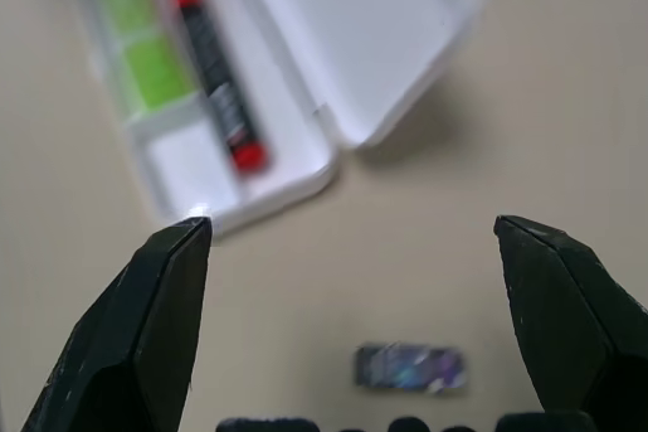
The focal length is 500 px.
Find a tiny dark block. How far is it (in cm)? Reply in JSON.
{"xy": [413, 365], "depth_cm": 20.3}
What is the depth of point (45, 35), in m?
0.26
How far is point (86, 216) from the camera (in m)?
0.23
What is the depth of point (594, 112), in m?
0.25
